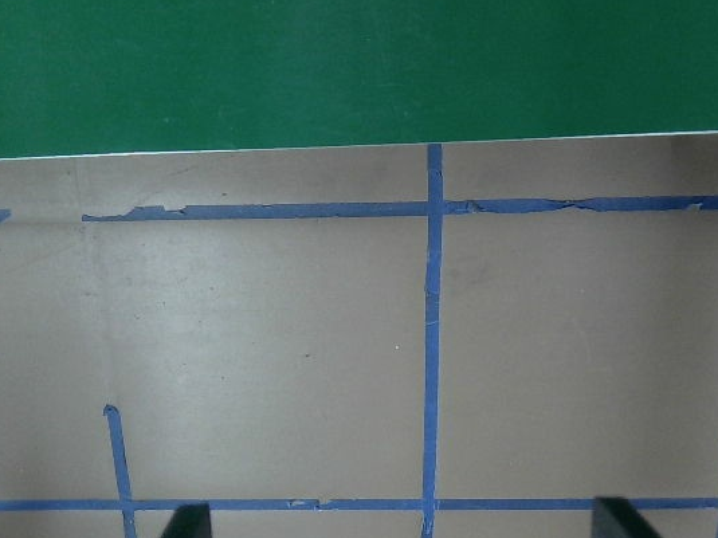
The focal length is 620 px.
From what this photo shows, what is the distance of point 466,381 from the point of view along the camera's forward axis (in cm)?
46.6

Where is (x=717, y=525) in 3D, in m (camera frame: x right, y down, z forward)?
(0.288, 0.206, 0.492)

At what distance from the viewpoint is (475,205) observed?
0.433 m

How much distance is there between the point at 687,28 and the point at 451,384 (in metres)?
0.274

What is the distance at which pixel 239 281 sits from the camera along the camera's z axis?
450mm

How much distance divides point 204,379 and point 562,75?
0.324 metres

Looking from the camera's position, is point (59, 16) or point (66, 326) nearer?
point (59, 16)

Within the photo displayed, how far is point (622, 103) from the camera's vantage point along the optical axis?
34.4 cm

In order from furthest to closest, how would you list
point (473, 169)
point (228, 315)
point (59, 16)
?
point (228, 315)
point (473, 169)
point (59, 16)

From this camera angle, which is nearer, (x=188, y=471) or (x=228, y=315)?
(x=228, y=315)

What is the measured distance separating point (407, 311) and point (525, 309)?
0.086 meters

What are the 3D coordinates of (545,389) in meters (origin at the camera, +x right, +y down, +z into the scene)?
(0.141, 0.091, 0.466)

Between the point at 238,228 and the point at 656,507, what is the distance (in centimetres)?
39.3

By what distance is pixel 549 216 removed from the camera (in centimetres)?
43.3

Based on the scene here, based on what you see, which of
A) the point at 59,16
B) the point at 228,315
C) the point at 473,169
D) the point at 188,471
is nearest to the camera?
the point at 59,16

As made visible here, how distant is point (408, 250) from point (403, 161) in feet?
0.204

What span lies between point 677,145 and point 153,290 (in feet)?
1.243

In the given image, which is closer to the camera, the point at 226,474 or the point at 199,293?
the point at 199,293

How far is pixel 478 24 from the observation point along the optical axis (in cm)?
33.8

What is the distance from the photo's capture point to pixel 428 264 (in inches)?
17.48

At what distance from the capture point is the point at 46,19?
34.2 cm

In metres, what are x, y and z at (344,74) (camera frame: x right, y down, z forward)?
(-0.008, -0.107, 0.345)

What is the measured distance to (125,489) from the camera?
49.6cm
